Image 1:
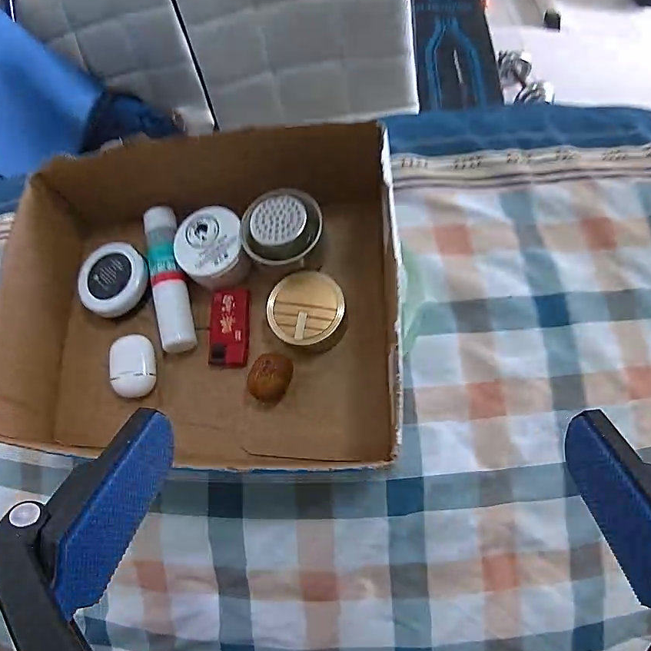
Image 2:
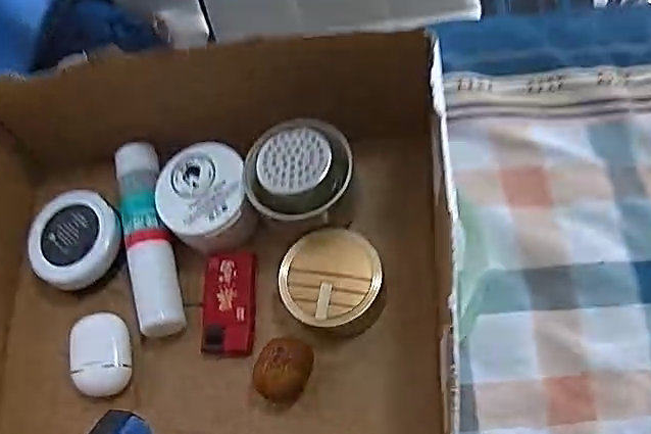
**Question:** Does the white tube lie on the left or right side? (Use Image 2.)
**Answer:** left

